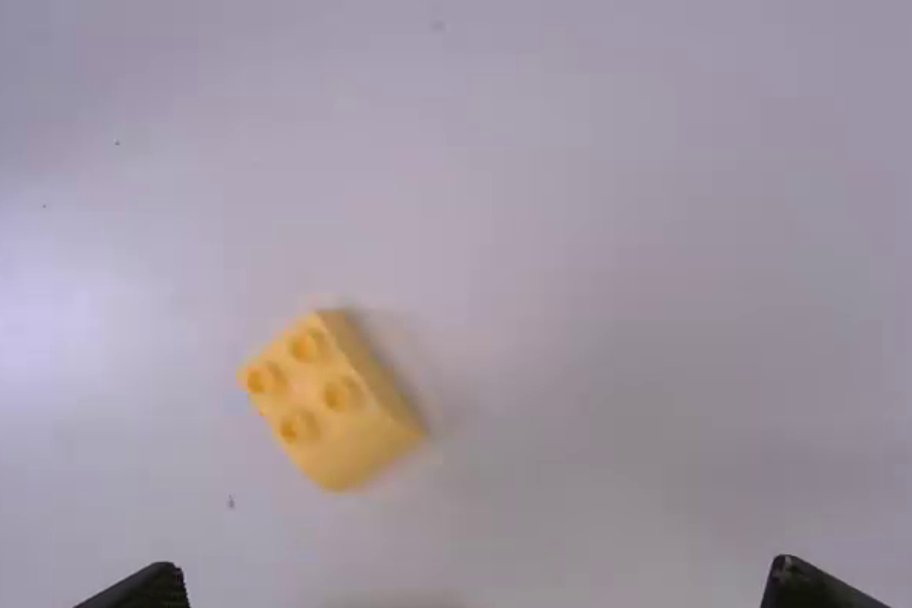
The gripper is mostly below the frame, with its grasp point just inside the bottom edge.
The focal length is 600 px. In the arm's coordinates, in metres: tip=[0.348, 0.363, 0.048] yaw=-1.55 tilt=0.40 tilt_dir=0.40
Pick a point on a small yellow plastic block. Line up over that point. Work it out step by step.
Small yellow plastic block: pixel (330, 401)
Spot straight below the gripper: (518, 471)
Offset right in the picture ≈ -0.048 m
Offset up in the picture ≈ 0.024 m
Picture right, in the arm's axes = (cos(yaw), sin(yaw)) = (cos(-1.55), sin(-1.55)) = (0.021, -1.000)
Picture up, in the arm's axes = (-sin(yaw), cos(yaw)) = (1.000, 0.021)
Move = offset right * picture right + offset up * picture up = -0.048 * (0.021, -1.000) + 0.024 * (1.000, 0.021) = (0.023, 0.049) m
New position = tip + move = (0.348, 0.363) + (0.023, 0.049) = (0.371, 0.412) m
Distance to move = sqrt(0.023^2 + 0.049^2) = 0.054 m
Lined up already (within 0.02 m)? 0.054 >= 0.02, so no
